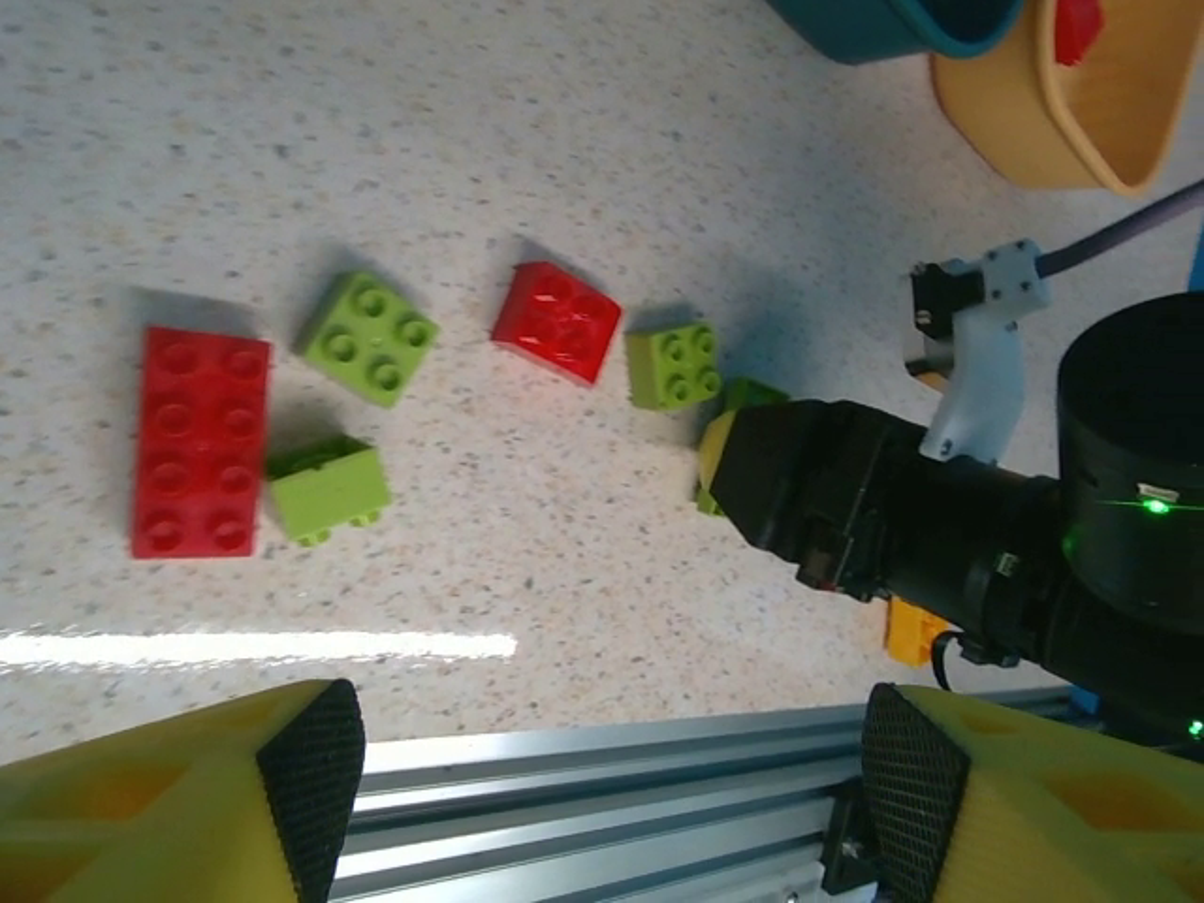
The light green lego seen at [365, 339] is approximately three centimetres in width.
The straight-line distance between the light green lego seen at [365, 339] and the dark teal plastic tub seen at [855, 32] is twenty-four centimetres.
